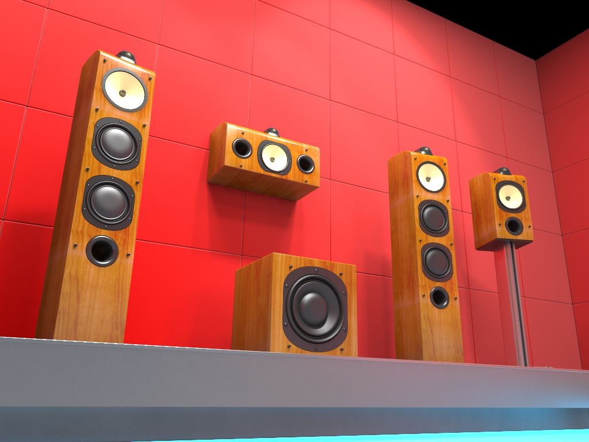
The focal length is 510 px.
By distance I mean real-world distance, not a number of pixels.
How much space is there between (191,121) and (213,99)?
184mm

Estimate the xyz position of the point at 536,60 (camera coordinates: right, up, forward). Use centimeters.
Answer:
(198, 131, 417)

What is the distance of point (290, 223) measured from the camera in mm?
2605

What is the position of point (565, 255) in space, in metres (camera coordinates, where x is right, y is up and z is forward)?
(1.95, -0.25, 3.66)

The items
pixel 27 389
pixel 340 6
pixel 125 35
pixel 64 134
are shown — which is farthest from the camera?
pixel 340 6

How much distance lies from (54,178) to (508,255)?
2.17 m

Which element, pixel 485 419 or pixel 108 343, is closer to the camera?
pixel 108 343

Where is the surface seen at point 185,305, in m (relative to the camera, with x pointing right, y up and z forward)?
(-0.48, -0.37, 2.23)

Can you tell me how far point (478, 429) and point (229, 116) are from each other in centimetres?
183

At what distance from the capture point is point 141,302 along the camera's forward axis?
214cm

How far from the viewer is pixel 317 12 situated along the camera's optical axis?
10.2 ft

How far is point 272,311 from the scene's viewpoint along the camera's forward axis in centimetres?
175

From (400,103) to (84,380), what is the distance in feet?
8.49

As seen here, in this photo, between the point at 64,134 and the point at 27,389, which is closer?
the point at 27,389

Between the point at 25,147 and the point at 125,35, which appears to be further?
the point at 125,35

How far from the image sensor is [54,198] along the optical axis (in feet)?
6.84

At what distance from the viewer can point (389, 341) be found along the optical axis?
2.71 m

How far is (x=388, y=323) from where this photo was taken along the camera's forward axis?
2738mm

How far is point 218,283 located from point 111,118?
0.92 meters

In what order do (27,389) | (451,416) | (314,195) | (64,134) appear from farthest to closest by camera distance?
(314,195), (64,134), (451,416), (27,389)

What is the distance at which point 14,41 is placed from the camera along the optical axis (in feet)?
7.14

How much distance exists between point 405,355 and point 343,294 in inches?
22.9

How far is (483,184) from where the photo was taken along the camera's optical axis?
8.99ft
